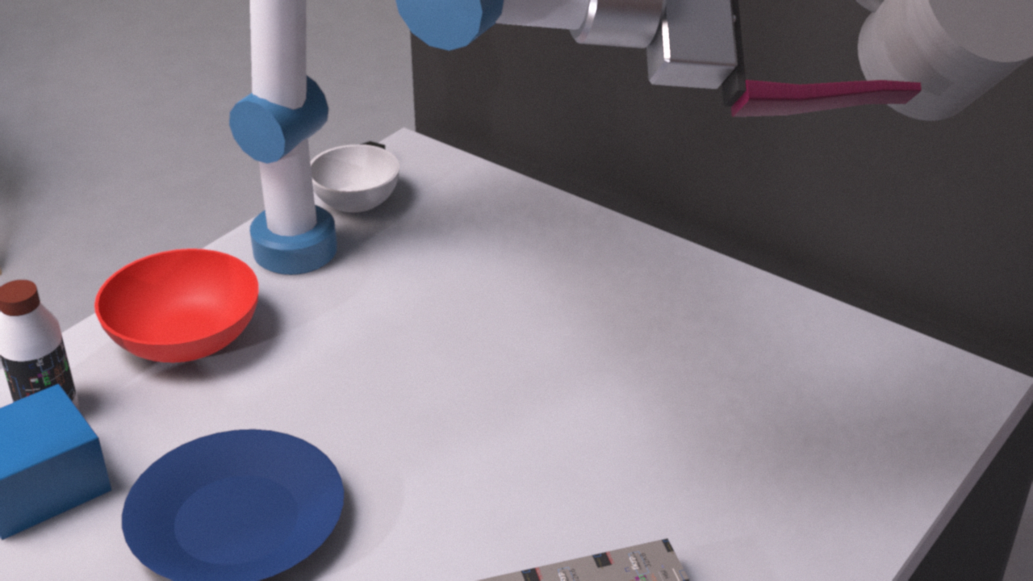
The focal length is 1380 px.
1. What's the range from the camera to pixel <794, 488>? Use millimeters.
It's 1049 millimetres away.
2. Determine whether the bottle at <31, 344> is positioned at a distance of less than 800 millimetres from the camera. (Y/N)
N
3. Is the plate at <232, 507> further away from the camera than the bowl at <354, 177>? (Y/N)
N
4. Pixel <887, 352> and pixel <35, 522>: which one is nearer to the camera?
Pixel <35, 522>, by the look of it.
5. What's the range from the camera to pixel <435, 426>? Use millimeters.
Around 1106 millimetres.
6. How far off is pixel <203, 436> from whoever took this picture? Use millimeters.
1067 millimetres, roughly.
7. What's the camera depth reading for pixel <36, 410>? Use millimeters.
Maybe 1039 millimetres.
